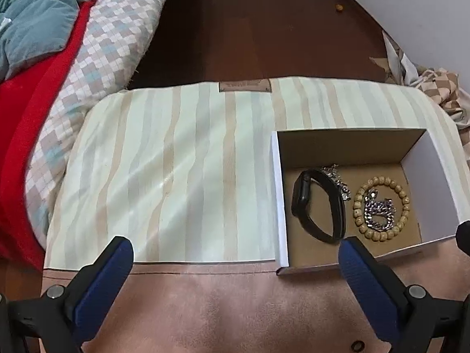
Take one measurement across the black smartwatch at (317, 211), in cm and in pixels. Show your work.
Real size ~ 7.2 cm
Edge pixels: (315, 169), (319, 240)
Apparent size = sqrt((319 - 315)**2 + (240 - 169)**2) = 71 px
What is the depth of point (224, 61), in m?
1.078
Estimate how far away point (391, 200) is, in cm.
24.4
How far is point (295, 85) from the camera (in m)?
0.339
